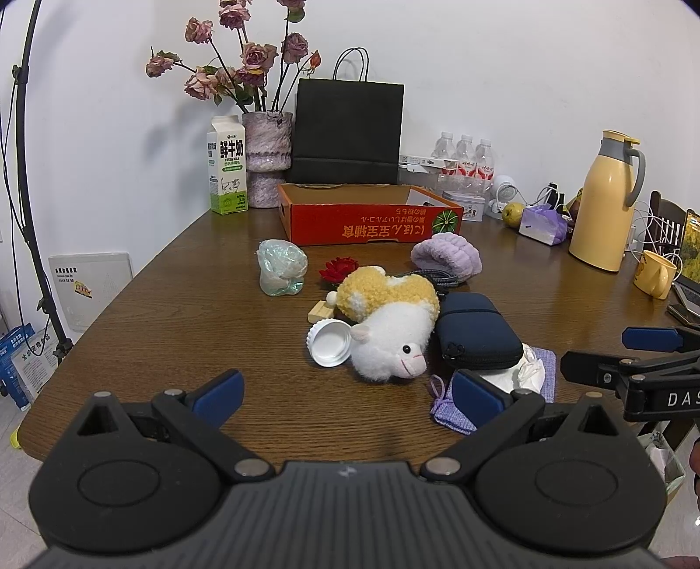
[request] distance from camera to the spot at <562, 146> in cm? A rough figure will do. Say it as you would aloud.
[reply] eighty-three centimetres
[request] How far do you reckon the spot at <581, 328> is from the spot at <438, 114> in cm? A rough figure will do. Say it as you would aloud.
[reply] seventy centimetres
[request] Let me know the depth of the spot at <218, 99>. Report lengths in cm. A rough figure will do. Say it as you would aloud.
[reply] fifty-eight centimetres
